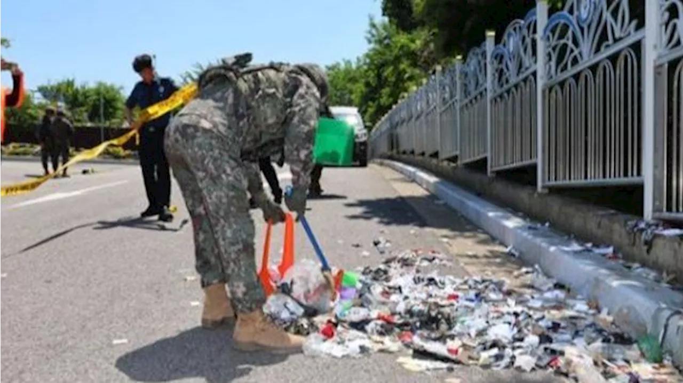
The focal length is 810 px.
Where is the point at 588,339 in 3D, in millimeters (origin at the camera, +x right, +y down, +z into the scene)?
(1327, 796, 4340)

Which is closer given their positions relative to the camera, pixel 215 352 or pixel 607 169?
pixel 215 352

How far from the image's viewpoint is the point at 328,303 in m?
4.97

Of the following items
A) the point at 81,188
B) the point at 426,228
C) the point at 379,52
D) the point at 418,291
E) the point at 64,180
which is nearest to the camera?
the point at 418,291

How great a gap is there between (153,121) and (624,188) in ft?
16.9

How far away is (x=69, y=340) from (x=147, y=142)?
17.0 feet

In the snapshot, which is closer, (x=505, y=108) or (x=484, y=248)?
(x=484, y=248)

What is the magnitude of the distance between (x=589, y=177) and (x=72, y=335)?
4143 millimetres

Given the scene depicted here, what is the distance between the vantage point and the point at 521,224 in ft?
24.7

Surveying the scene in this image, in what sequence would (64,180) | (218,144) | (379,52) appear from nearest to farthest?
(218,144)
(64,180)
(379,52)

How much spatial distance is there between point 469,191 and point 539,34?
3898 mm

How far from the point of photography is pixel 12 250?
25.0 ft

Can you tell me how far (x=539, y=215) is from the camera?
7.84 meters

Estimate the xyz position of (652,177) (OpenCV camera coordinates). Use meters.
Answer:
(2.00, -0.09, 5.18)

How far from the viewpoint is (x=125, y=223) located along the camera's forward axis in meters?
9.42

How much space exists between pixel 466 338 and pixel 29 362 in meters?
2.30

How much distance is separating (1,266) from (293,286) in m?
3.21

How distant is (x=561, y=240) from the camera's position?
6.39m

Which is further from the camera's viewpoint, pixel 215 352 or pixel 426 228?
pixel 426 228

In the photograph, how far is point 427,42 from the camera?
62.3ft

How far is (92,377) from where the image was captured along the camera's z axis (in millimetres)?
3902

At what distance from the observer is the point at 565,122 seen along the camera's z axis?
720 cm

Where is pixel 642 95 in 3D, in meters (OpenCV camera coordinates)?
(2.00, -0.64, 5.35)
